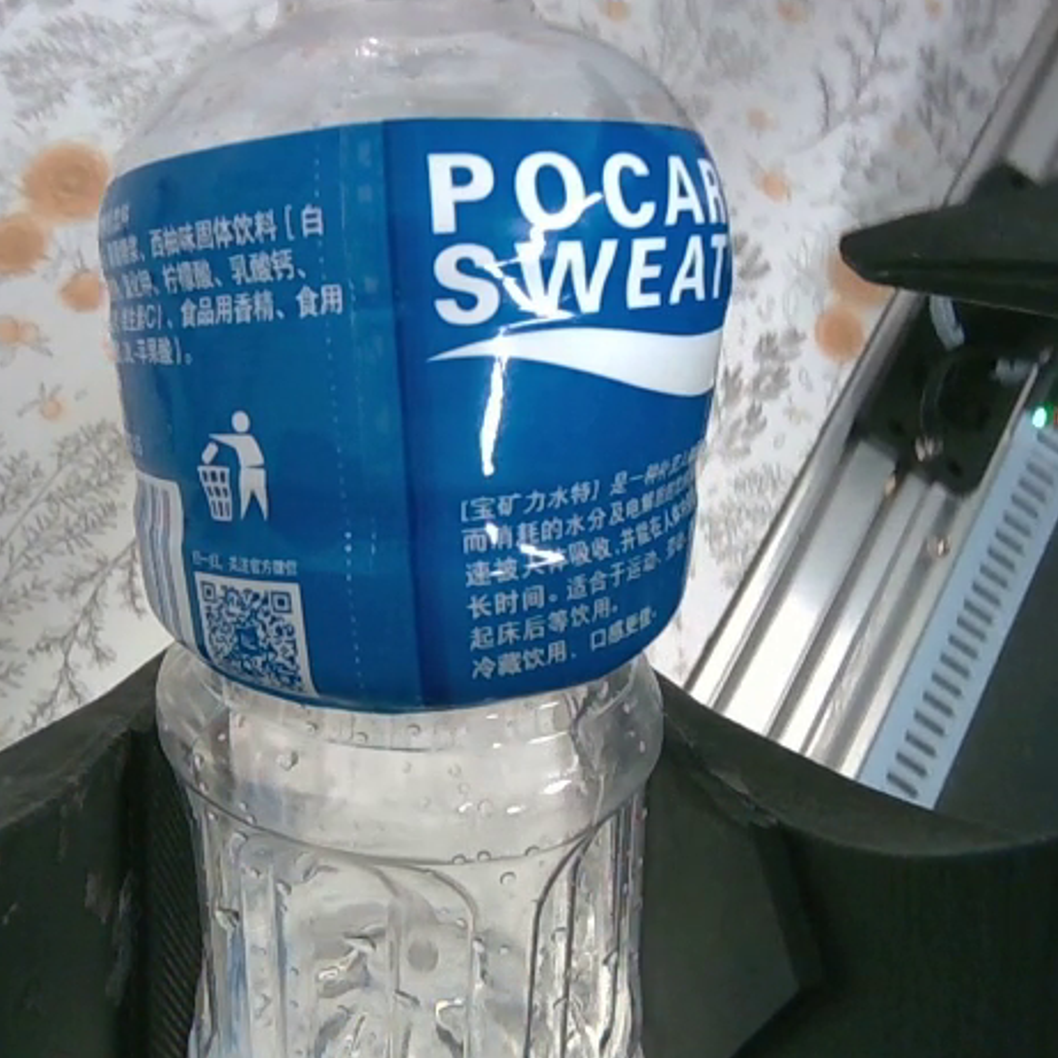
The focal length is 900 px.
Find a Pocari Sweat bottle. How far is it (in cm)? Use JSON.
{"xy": [414, 237], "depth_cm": 6.5}
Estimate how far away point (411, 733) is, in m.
0.08
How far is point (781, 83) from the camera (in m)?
0.50
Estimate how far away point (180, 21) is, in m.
0.45
